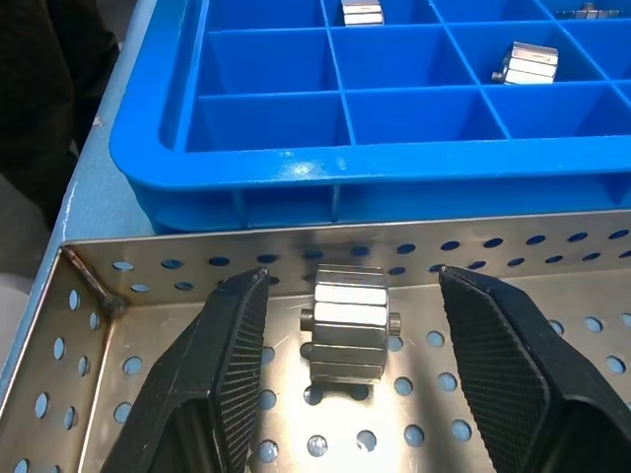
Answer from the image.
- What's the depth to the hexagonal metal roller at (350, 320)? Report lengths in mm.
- About 110 mm
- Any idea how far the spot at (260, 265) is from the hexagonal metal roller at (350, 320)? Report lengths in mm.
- About 34 mm
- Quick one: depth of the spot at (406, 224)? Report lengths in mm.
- About 115 mm
